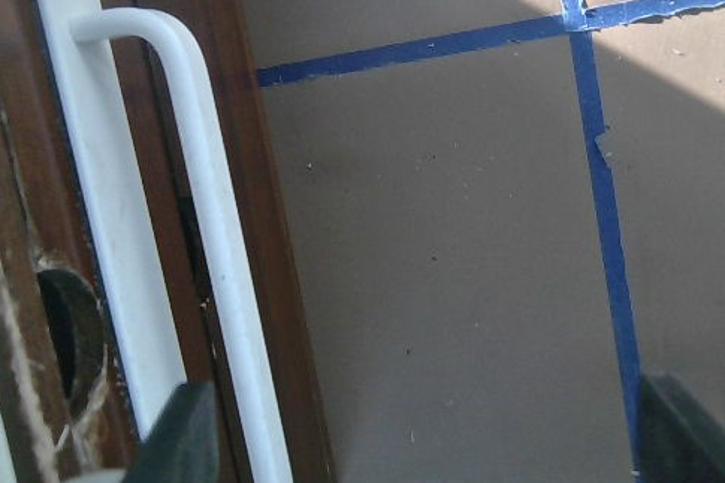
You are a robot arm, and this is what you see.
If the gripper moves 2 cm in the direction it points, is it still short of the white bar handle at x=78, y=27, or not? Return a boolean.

true

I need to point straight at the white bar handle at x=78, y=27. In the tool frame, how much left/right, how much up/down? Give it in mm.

left by 90 mm and up by 85 mm

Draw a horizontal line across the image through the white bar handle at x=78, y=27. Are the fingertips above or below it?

below

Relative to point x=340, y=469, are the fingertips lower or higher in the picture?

higher

